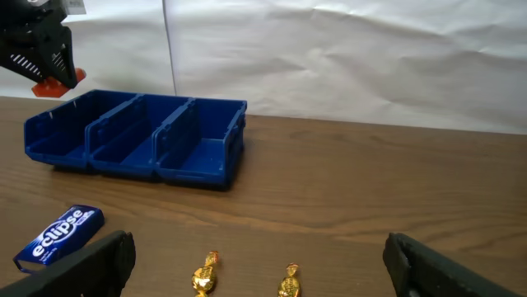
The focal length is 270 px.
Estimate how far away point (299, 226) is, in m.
0.332
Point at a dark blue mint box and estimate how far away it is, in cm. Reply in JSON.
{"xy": [68, 233], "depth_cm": 28.0}
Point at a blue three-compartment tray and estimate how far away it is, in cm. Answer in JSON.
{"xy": [127, 134], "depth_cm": 44.7}
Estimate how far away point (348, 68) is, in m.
0.543
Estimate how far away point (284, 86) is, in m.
0.577
